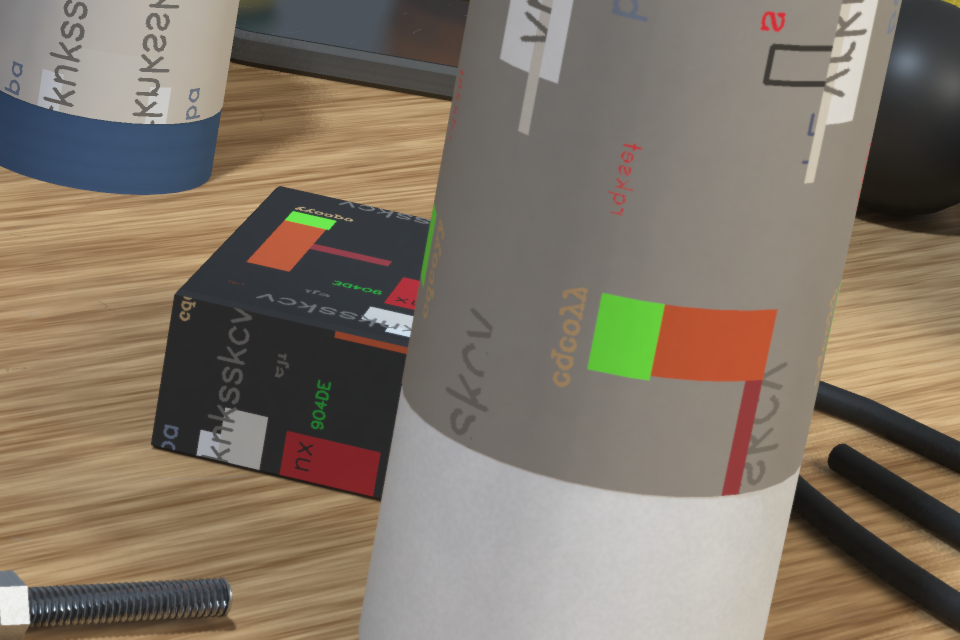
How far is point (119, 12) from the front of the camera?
73.5cm

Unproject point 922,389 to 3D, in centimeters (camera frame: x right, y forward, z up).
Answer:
(8.5, 71.9, -1.3)

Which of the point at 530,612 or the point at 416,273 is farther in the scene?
the point at 416,273

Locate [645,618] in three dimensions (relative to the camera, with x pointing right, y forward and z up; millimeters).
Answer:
(24, 529, -42)

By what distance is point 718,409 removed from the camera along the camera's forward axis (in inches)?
20.51

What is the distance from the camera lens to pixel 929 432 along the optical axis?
0.68 m

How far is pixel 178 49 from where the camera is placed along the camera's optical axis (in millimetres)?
743

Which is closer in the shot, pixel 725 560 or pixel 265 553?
pixel 725 560

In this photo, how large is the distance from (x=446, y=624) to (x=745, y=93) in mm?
90

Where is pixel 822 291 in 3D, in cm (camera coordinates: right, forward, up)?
(4.8, 52.8, 0.4)

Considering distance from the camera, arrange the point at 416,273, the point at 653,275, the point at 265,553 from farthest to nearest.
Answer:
the point at 416,273, the point at 265,553, the point at 653,275

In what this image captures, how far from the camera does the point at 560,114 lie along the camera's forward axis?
509 millimetres

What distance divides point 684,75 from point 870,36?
0.096 feet

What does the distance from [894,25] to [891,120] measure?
0.935ft

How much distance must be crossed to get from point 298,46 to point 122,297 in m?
0.18

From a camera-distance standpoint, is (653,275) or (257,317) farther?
(257,317)

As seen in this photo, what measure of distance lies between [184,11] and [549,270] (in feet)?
0.79

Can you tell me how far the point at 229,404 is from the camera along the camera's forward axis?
2.010 ft

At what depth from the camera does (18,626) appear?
53.0 cm

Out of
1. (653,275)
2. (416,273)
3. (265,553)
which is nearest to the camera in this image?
(653,275)

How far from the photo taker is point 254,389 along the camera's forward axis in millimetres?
611

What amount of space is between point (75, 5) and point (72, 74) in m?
0.01

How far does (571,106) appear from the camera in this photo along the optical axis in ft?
1.67
